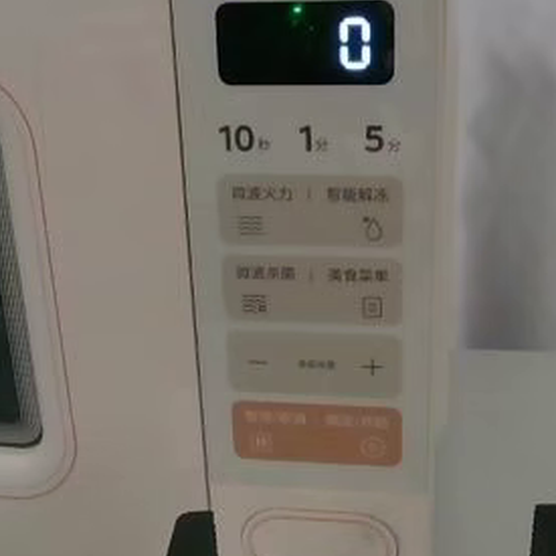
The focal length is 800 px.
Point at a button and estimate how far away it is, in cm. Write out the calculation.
Pixel: (324, 542)
Edges: (243, 539), (396, 547)
Apparent span = √((396 − 243)² + (547 − 539)²) = 153 px
True span ≈ 5.7 cm
Distance from the camera = focal length × true span ÷ apparent span = 800 × 5.7 ÷ 153 = 29.8 cm
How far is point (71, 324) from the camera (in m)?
0.28
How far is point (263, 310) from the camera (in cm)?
26.6
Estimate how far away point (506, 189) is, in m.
0.61
